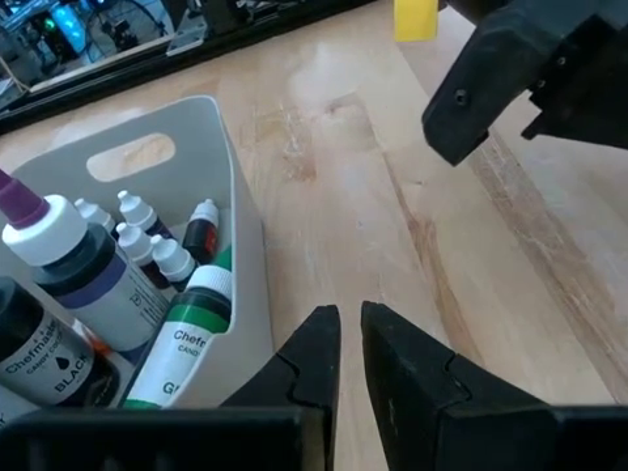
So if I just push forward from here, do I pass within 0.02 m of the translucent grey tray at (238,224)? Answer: No
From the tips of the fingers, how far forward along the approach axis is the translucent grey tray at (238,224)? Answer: 0.09 m
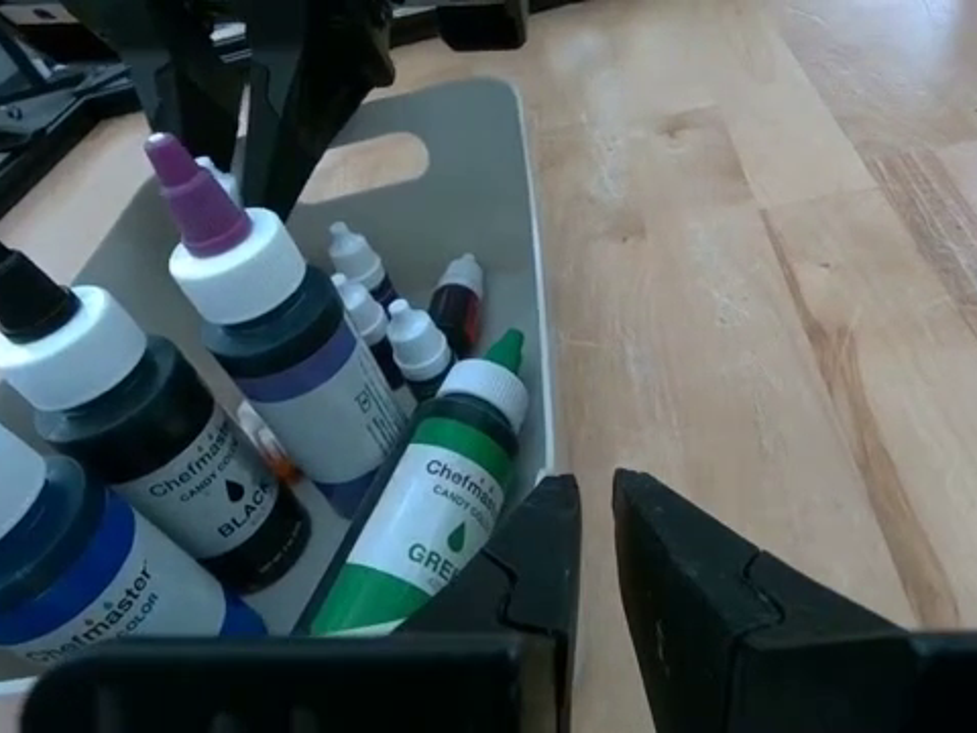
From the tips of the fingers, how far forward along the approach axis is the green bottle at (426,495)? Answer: 0.05 m
